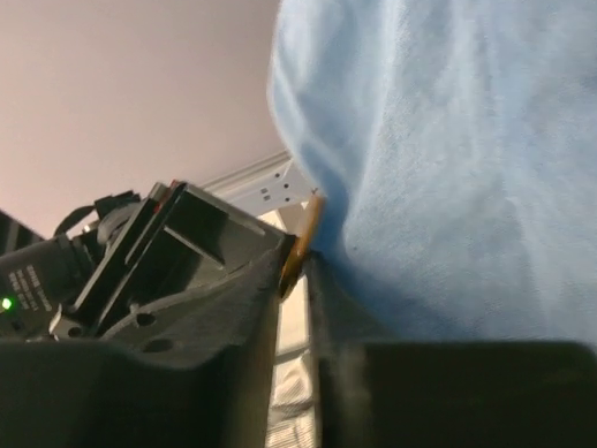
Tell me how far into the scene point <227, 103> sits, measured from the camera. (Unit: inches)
Maybe 32.5 in.

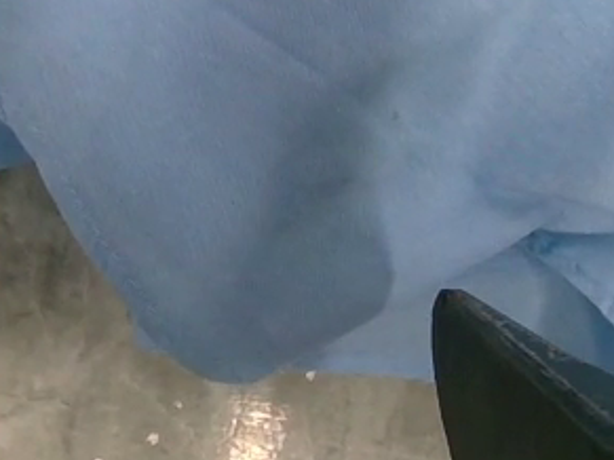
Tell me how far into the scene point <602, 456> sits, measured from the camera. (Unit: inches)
Maybe 3.3 in.

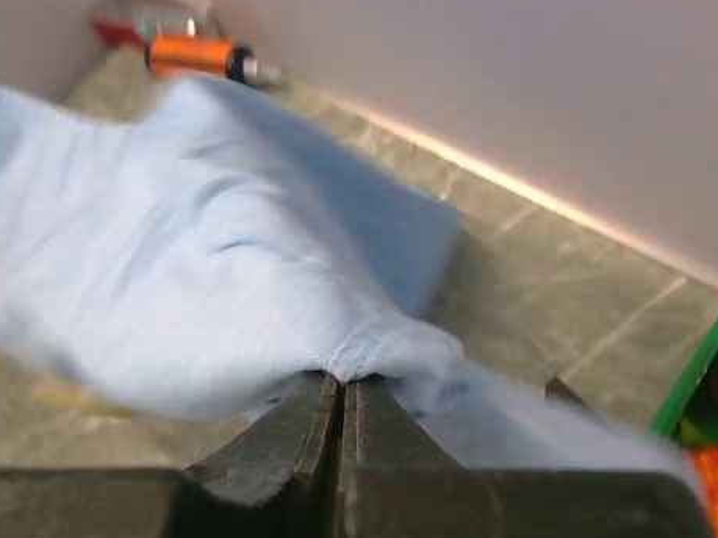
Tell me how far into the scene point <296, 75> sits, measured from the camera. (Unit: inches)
Maybe 29.7 in.

